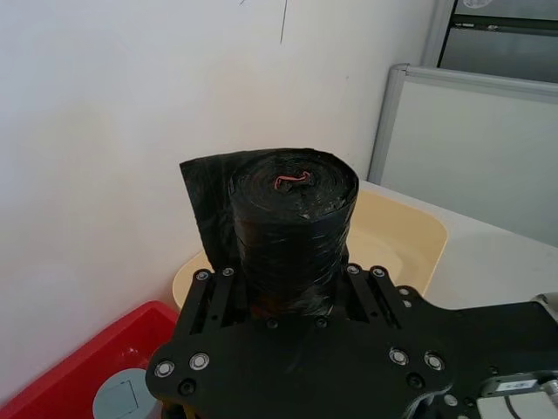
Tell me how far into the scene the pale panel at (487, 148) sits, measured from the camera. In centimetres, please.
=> The camera is 73.3 cm from the pale panel at (487, 148).
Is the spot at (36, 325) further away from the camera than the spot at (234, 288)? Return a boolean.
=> True
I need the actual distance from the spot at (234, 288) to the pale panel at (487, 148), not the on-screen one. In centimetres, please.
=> It comes to 76.9 cm.
